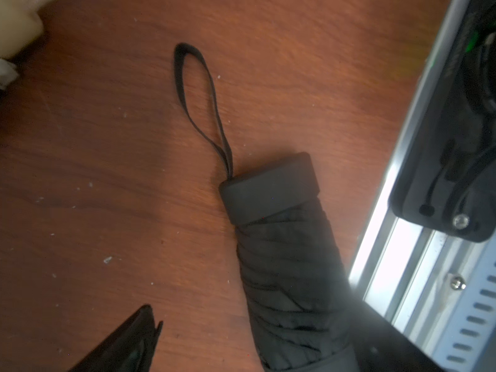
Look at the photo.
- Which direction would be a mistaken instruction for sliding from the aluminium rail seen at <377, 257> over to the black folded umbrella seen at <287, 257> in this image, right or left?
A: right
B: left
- A
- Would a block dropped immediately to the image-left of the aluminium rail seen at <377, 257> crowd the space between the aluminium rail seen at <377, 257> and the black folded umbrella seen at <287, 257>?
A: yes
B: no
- A
